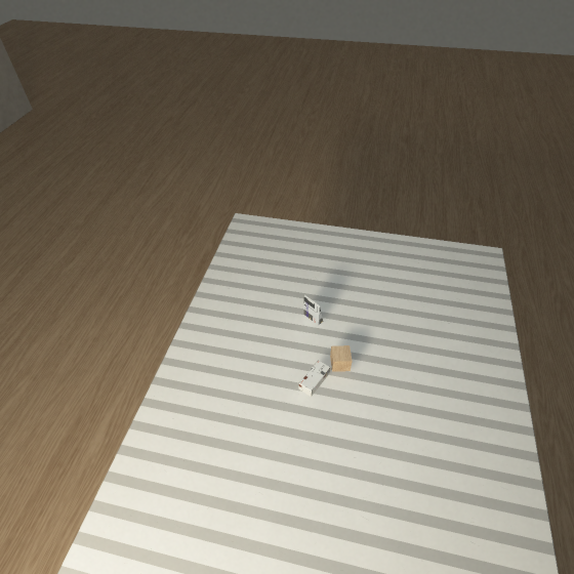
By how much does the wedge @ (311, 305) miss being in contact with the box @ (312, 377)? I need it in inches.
approximately 4.1 inches
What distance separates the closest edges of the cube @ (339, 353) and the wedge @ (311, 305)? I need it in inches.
approximately 3.3 inches
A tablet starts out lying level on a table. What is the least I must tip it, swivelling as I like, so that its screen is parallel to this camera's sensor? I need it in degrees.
approximately 43 degrees
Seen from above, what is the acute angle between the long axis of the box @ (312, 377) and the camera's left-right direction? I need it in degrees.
approximately 53 degrees
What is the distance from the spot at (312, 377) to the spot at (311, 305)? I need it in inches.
approximately 6.4 inches
